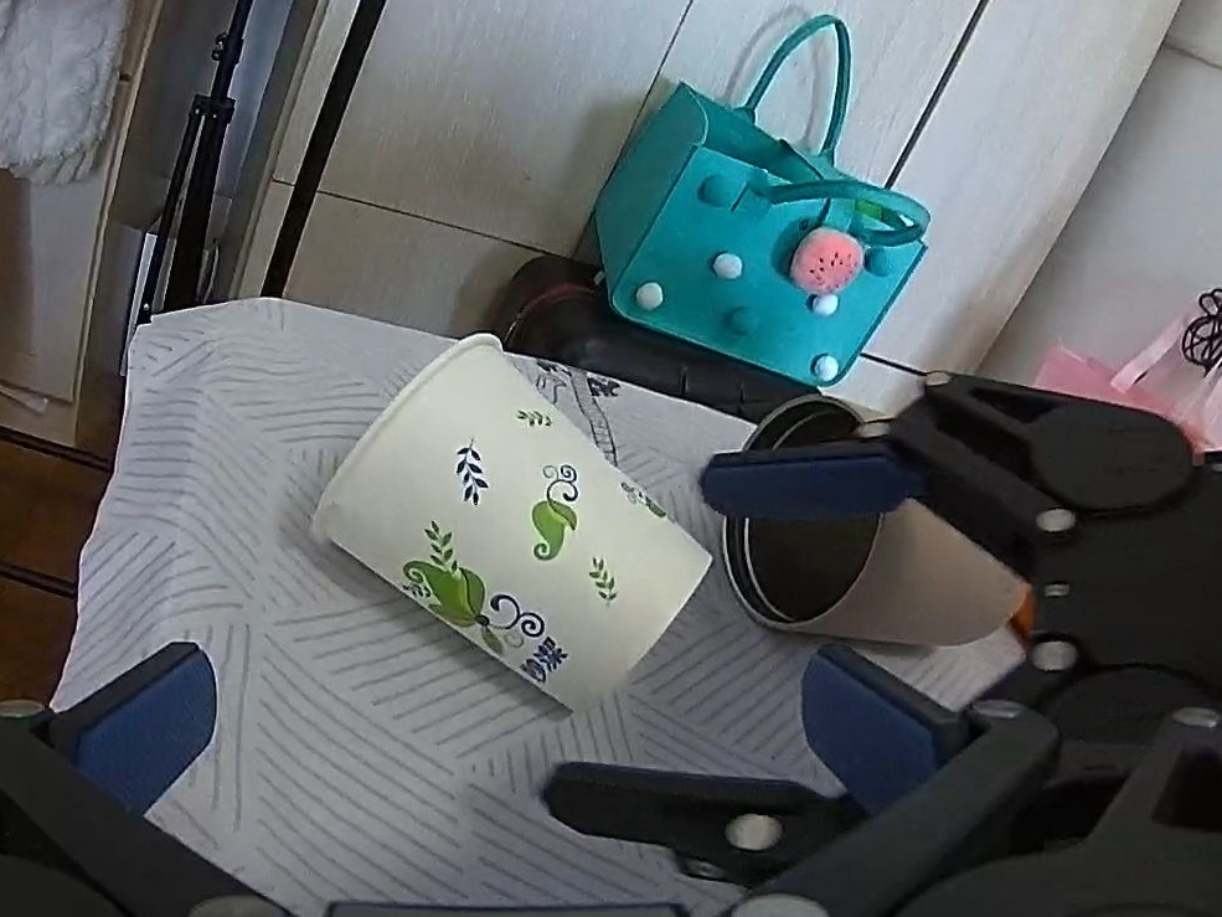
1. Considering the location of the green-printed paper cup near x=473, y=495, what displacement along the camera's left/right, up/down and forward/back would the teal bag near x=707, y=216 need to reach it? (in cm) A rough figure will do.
20 centimetres left; 22 centimetres down; 62 centimetres back
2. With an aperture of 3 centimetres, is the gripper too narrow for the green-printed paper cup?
yes
